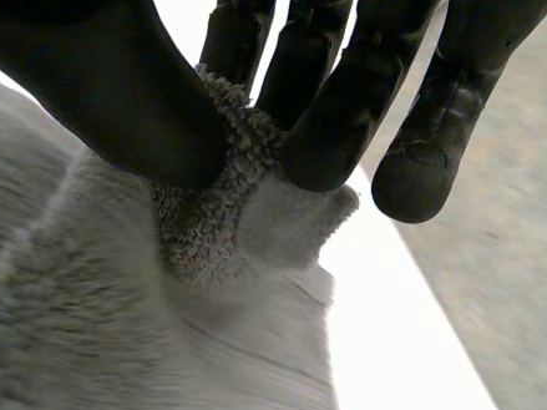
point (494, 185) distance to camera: 634 millimeters
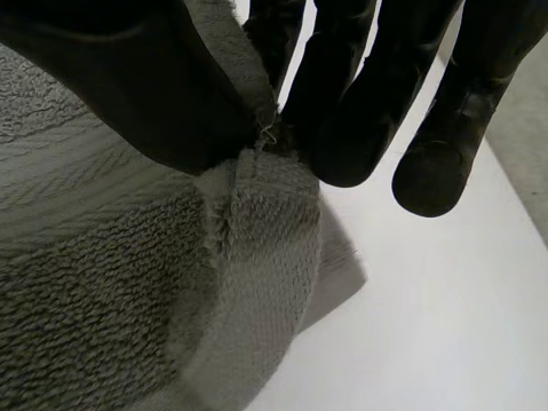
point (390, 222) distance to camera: 331 millimeters
